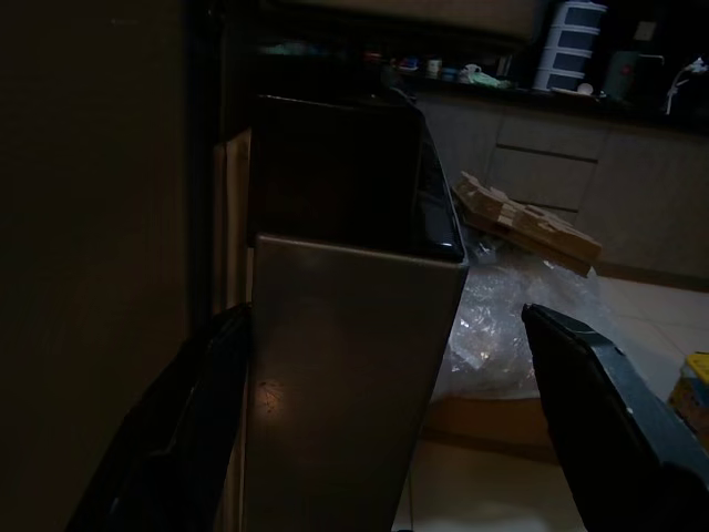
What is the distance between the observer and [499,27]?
0.264 ft

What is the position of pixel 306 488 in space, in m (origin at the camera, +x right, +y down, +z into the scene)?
(-0.015, 0.064, 0.127)

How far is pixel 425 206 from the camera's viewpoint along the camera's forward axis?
0.104 meters

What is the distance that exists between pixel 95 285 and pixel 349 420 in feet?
0.237

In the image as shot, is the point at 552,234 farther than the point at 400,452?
Yes

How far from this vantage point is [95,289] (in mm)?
111

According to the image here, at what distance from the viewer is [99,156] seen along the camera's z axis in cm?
9.5

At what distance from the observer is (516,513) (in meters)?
0.949

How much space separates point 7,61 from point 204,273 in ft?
0.188

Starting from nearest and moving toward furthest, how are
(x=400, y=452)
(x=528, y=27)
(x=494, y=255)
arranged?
(x=528, y=27) < (x=400, y=452) < (x=494, y=255)

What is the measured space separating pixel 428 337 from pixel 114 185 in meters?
0.077

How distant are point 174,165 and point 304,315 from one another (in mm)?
43

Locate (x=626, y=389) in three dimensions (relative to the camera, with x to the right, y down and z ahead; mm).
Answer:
(43, 20, 72)

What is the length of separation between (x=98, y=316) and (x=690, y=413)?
1.365 meters

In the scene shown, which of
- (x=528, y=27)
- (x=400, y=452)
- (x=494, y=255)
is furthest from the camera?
(x=494, y=255)

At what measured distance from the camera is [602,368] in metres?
0.076

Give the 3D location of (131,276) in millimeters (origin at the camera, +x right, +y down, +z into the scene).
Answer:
(-56, 3, 109)

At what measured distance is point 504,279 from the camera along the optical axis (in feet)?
3.153

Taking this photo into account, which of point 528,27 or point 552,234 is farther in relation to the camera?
point 552,234

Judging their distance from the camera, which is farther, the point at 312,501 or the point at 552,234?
the point at 552,234

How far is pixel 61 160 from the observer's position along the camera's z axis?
9.7 cm

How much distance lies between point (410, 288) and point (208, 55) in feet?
0.206

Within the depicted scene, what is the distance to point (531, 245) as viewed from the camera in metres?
0.979
